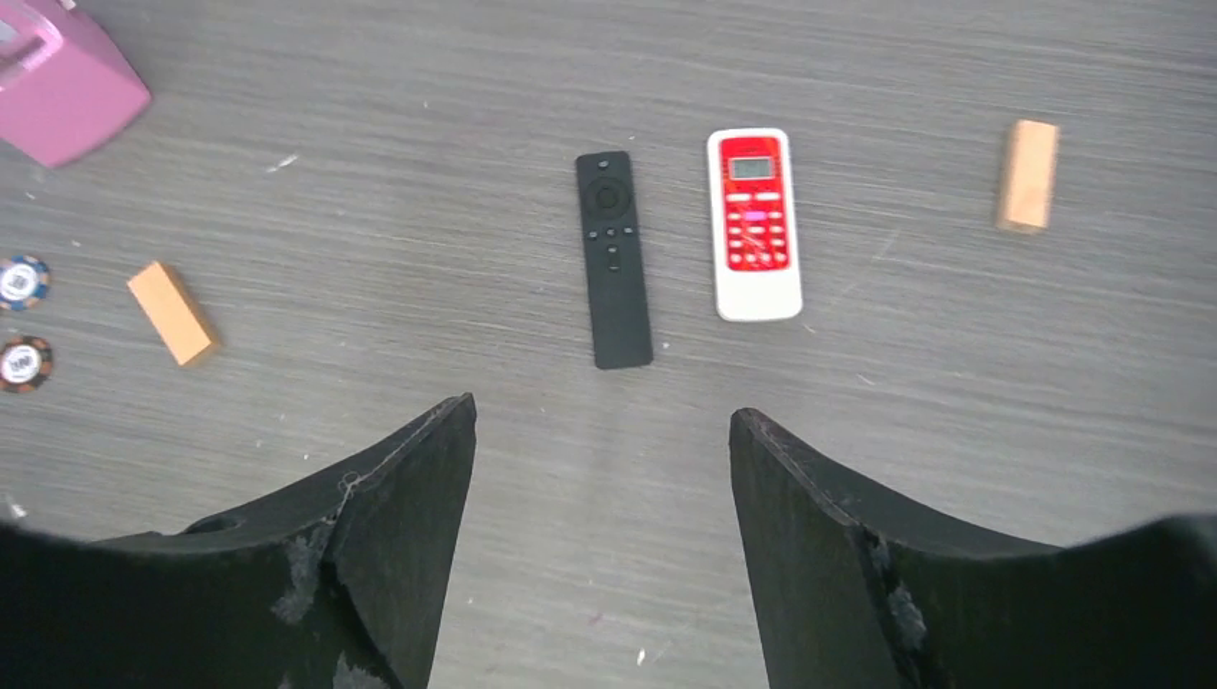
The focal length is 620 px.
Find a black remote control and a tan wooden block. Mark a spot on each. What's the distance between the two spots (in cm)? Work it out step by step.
Black remote control: pixel (623, 350), depth ~ 40.7 cm
Tan wooden block: pixel (171, 307), depth ~ 42.1 cm
Offset across the image ~ 31.1 cm
Depth offset = 42.1 - 40.7 = 1.4 cm
Total distance = sqrt(offset across the image**2 + depth offset**2) = sqrt(31.1**2 + 1.4**2) = 31.1 cm
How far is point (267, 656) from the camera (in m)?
0.06
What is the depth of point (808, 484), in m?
0.09
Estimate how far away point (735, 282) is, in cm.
40.7
